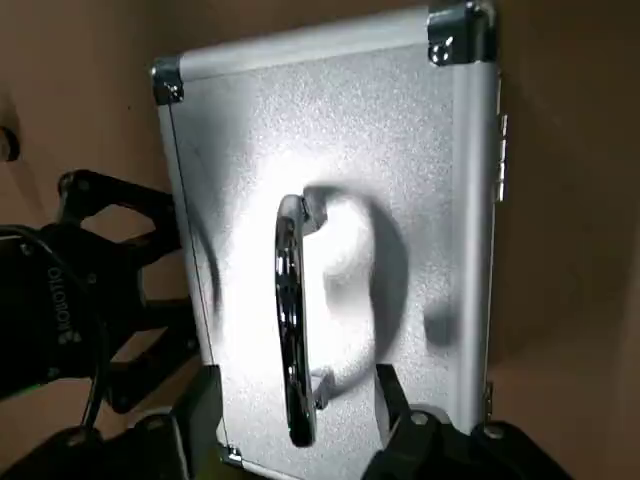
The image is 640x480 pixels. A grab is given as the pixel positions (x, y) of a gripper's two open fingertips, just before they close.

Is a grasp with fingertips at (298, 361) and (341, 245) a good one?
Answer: No

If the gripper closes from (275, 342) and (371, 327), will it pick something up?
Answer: Yes

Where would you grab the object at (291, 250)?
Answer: [[261, 296], [383, 312]]

